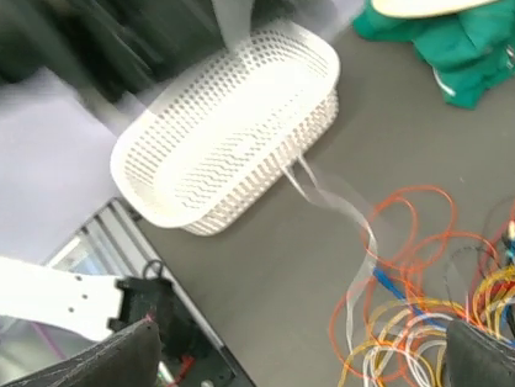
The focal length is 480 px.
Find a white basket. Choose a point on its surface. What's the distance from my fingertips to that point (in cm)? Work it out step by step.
Where the fingertips would meet: at (302, 331), depth ≈ 14.9 cm
White basket: at (235, 120), depth ≈ 80.4 cm
Ahead = object depth - fingertip depth = 80.4 - 14.9 = 65.5 cm
Right of the fingertips ≈ -12.7 cm
Down from the fingertips ≈ -26.2 cm
Straight-line distance = √(ahead² + right² + down²) = √(65.5² + (-12.7)² + (-26.2)²) = 71.7 cm
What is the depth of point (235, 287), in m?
0.681
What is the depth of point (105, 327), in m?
0.519
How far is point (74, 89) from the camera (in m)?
0.186
